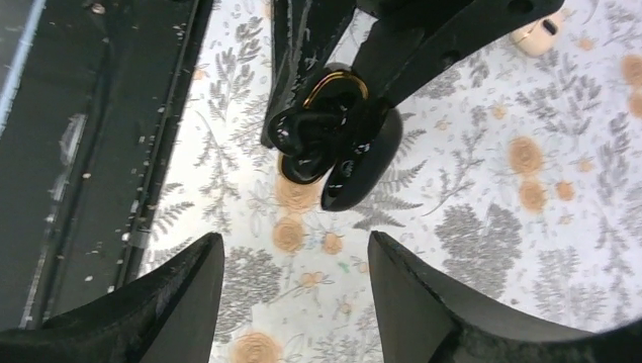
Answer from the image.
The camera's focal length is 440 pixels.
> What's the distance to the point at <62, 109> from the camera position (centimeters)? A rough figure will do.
Estimated at 36 centimeters.
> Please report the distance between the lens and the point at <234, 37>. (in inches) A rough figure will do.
16 inches.
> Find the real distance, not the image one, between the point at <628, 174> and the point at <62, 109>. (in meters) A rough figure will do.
Just about 0.56 meters.
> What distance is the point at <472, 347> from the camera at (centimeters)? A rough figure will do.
Maybe 6 centimeters.
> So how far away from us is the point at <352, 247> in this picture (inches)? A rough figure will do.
Roughly 16 inches.
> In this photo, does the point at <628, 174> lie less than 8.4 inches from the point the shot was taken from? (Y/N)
N
